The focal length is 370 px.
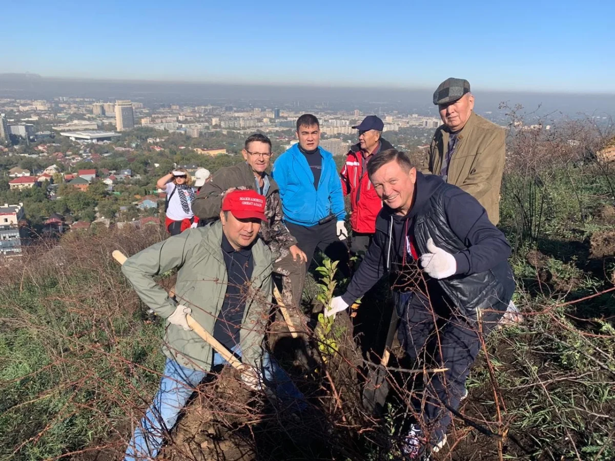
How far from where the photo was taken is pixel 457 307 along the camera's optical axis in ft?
7.03

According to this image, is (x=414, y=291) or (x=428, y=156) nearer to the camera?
(x=414, y=291)

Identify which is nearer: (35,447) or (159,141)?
(35,447)

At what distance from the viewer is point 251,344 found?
2.67 meters

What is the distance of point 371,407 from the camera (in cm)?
268

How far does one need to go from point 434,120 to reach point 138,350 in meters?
29.8

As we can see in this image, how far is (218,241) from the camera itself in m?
2.68

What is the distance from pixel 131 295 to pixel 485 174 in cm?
417

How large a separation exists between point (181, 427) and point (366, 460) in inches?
57.5

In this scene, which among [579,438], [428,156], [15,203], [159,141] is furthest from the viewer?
[159,141]

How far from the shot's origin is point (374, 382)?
8.95 ft

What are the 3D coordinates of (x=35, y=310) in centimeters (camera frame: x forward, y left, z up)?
(458, 337, -99)

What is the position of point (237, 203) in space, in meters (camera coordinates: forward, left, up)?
(2.50, 0.47, 0.18)

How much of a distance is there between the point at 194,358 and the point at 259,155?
5.94 feet

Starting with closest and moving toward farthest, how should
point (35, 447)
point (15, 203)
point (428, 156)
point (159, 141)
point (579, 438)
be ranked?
point (579, 438) < point (35, 447) < point (428, 156) < point (15, 203) < point (159, 141)

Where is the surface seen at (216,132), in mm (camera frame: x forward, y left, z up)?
(45469, 11239, 11995)

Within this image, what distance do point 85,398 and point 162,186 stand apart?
272cm

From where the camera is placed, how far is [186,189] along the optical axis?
4953 mm

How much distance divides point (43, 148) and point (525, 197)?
5095cm

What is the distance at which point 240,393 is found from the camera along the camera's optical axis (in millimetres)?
2518

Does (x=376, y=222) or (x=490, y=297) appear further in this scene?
(x=376, y=222)

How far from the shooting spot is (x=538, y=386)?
257 centimetres

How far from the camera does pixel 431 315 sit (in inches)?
99.6
